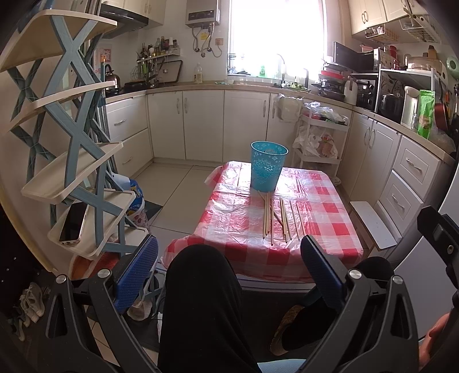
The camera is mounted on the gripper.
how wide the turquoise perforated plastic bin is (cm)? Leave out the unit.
11.0

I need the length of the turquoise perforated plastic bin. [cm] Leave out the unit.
19.6

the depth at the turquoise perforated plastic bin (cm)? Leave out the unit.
56.4

